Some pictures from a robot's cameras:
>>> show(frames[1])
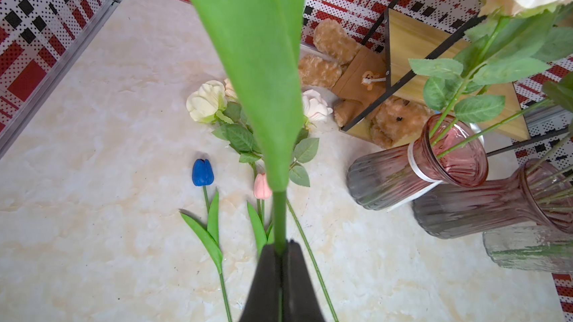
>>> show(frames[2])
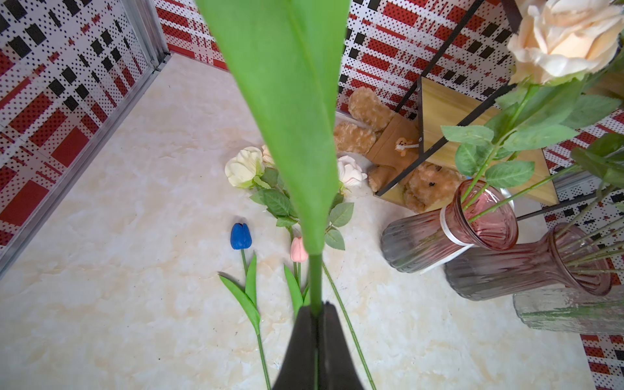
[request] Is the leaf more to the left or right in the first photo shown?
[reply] right
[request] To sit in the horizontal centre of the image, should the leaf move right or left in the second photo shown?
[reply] left
